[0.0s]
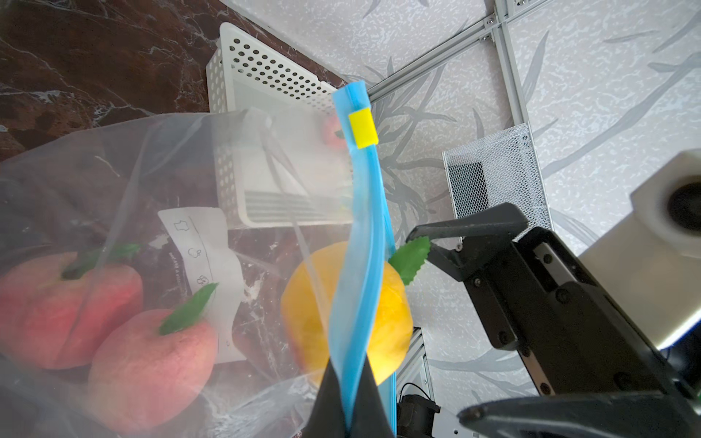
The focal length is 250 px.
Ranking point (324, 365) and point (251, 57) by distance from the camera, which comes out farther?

point (251, 57)

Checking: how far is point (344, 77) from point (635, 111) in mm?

671

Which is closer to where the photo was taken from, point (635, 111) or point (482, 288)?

point (482, 288)

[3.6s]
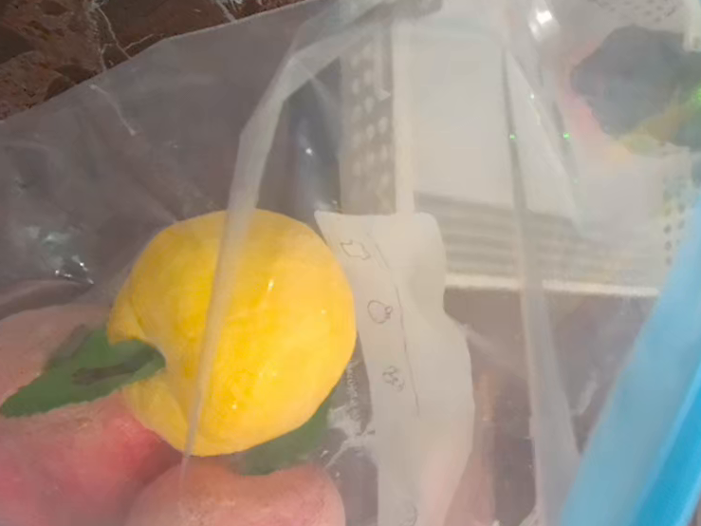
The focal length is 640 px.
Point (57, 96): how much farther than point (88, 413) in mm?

78

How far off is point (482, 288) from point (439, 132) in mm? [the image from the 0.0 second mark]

633

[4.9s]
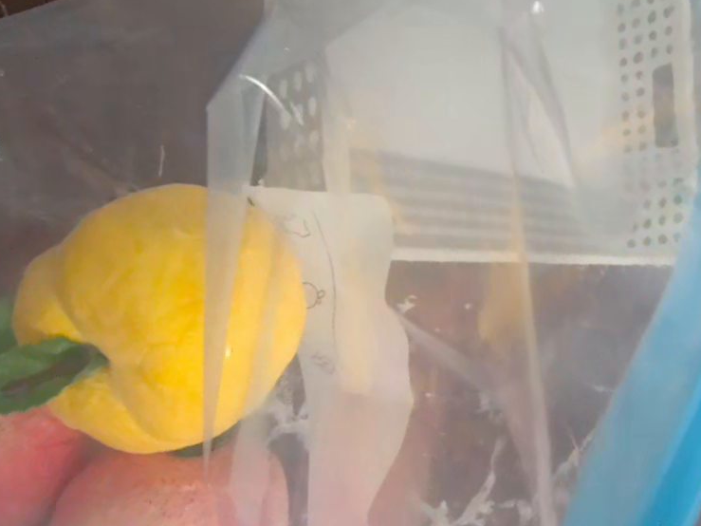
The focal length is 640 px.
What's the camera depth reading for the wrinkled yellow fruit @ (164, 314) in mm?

229

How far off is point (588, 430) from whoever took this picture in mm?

76

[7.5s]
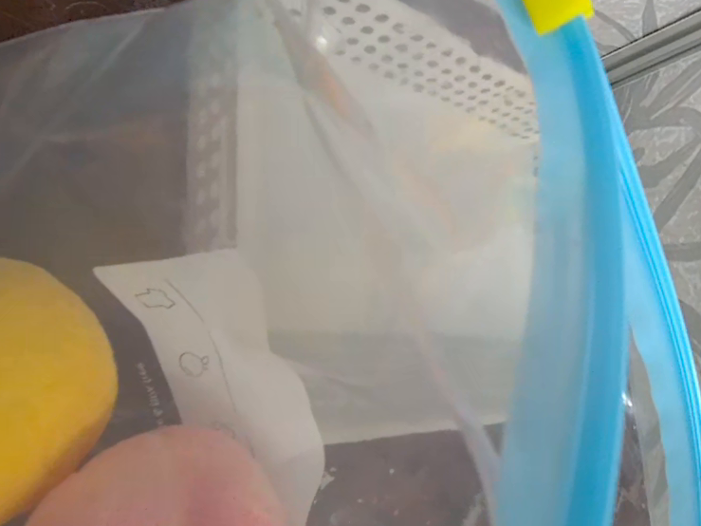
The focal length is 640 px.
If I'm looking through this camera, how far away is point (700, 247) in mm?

695

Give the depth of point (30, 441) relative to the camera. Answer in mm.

235

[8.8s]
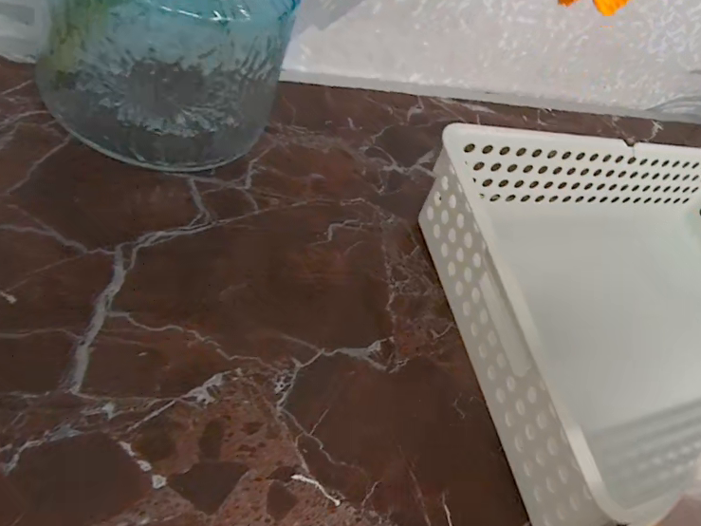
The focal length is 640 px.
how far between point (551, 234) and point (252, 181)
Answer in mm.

227

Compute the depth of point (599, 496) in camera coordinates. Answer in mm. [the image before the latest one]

62

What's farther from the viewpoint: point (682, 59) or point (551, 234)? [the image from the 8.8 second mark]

point (682, 59)

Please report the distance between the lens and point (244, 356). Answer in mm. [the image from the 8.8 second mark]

385

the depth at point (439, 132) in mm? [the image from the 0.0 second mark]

723

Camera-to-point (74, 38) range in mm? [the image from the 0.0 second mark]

265

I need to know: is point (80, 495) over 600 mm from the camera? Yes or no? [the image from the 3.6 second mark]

No.

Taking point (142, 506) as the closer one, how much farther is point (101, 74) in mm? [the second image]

98

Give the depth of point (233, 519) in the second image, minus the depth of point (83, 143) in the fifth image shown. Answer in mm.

-198

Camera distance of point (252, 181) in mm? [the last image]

458

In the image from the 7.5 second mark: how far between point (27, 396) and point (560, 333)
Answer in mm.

208

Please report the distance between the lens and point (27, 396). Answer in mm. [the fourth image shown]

238

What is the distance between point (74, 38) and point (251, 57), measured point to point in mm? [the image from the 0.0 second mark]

191

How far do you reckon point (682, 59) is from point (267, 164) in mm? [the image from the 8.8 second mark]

518

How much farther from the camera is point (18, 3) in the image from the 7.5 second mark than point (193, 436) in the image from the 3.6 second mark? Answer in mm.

142

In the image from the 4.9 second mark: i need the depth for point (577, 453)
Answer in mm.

81

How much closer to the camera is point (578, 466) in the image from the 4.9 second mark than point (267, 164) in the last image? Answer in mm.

391

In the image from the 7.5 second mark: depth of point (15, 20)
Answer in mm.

380

